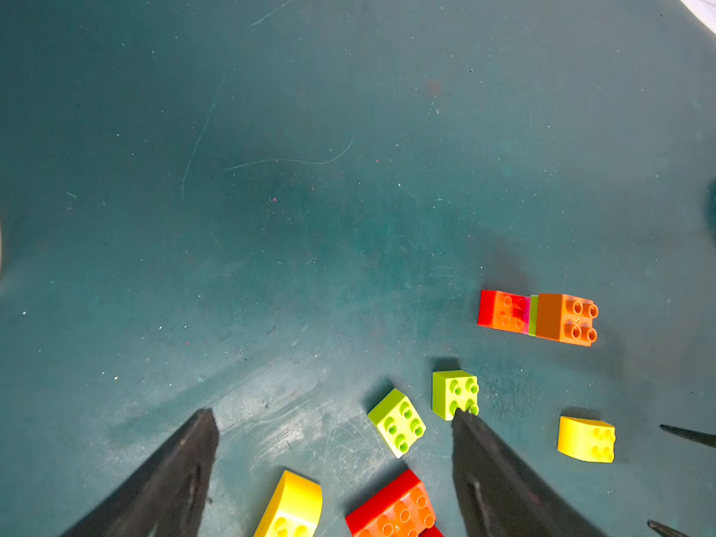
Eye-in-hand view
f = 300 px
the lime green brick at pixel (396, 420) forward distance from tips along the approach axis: 9.4 cm.
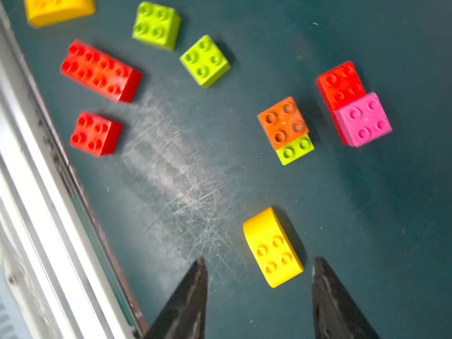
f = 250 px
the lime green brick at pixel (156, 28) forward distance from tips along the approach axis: 18.5 cm.
